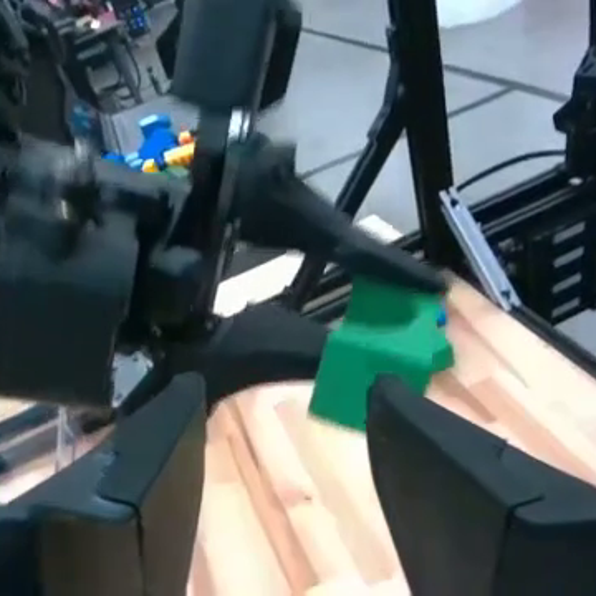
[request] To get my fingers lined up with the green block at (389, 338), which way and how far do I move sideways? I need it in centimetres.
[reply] right: 3.6
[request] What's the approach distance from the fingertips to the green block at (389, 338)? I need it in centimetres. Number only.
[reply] 5.3
